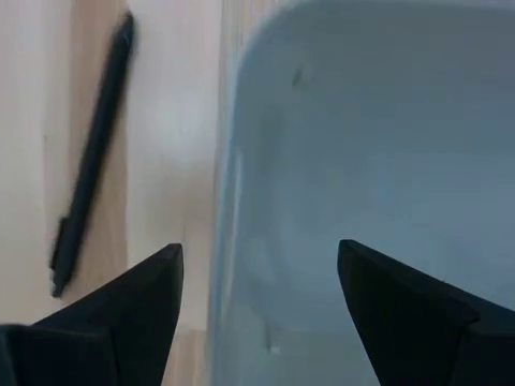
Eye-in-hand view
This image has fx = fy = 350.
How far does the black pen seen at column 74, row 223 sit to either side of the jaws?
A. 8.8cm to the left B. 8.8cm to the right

A.

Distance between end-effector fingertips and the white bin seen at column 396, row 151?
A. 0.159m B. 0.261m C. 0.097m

C.

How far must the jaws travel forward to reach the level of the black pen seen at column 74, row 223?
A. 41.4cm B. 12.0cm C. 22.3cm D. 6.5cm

D.

